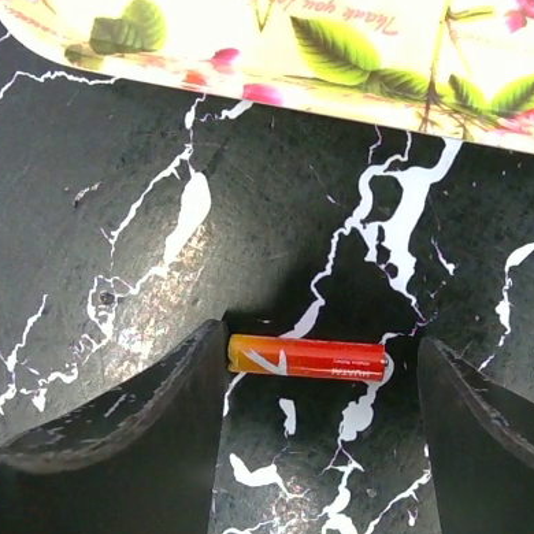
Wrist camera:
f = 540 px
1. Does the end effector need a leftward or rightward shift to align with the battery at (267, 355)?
My answer: left.
